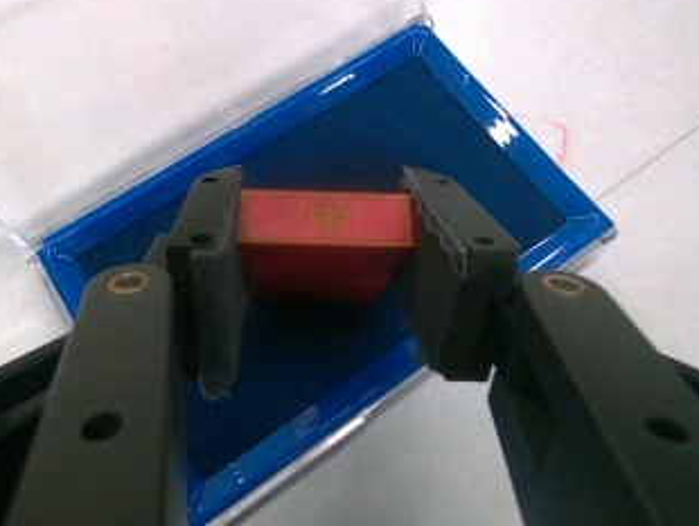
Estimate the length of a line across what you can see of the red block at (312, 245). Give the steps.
Physical size ≈ 3.1 cm
Edges: (241, 243), (414, 248)
Size in the image = √((414 − 241)² + (248 − 243)²) = 173 px
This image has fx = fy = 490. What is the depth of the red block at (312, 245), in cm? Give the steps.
Depth = focal length × physical size ÷ size in the image = 490 × 3.1 ÷ 173 = 8.8 cm
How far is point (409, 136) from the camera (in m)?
0.142
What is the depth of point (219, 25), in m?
0.172
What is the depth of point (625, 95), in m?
0.161
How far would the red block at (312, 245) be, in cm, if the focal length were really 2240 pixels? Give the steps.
Depth = focal length × physical size ÷ size in the image = 2240 × 3.1 ÷ 173 = 40.1 cm
